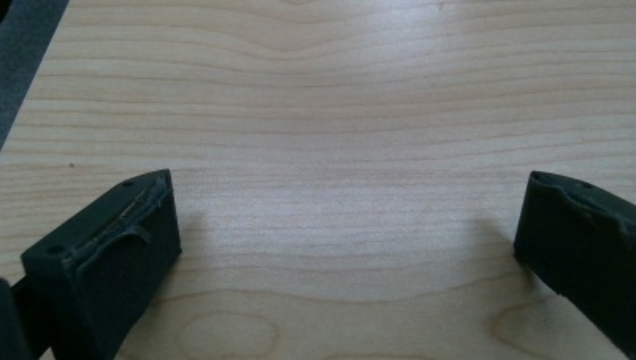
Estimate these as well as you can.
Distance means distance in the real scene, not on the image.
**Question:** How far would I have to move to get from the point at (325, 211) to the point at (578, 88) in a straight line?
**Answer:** approx. 9.9 centimetres

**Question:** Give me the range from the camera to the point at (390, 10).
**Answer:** approx. 13.4 centimetres

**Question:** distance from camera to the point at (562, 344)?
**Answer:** approx. 8.8 centimetres

